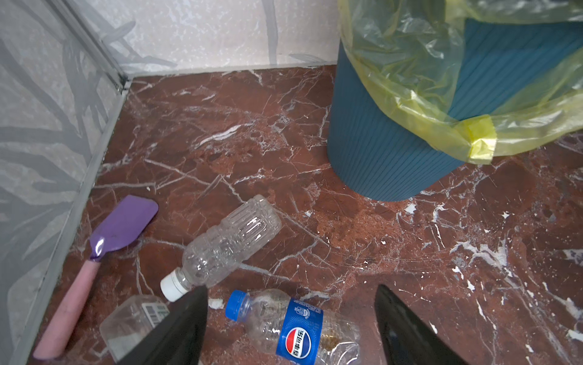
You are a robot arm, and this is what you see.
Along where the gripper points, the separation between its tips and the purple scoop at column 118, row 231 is 6.8 in.
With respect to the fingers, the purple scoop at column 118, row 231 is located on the left.
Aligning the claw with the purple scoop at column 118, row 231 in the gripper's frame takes 9.9 in left and 4.2 in down.
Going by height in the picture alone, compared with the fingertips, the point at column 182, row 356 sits lower.
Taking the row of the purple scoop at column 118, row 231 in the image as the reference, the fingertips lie below it.
